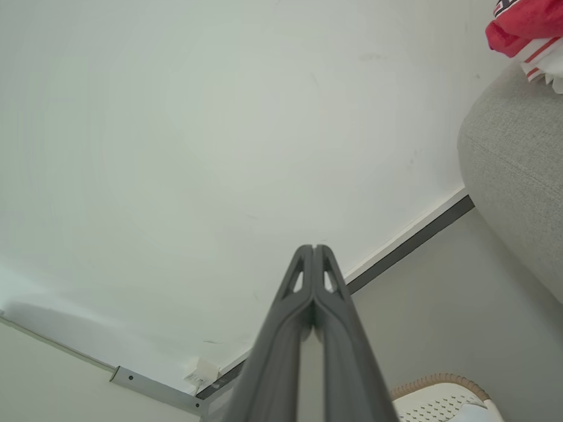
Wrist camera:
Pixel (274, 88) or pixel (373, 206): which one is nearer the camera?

Of pixel (274, 88) and pixel (373, 206), the one in front from the camera's view is pixel (274, 88).

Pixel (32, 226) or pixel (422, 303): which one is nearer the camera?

Of pixel (32, 226) and pixel (422, 303), the one in front from the camera's view is pixel (422, 303).

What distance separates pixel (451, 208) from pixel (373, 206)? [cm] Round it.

Pixel (451, 208) and pixel (373, 206) are 19 centimetres apart.

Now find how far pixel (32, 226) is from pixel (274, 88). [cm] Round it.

The vector from pixel (274, 88) to pixel (32, 226) has a length of 70 centimetres.

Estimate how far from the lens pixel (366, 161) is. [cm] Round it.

In this image, the depth of pixel (366, 161) is roughly 64 centimetres.

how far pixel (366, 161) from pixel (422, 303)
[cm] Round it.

The actual distance between pixel (366, 161) and pixel (422, 303) is close to 35 centimetres.

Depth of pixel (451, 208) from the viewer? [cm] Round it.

Looking through the camera, pixel (451, 208) is about 67 centimetres away.

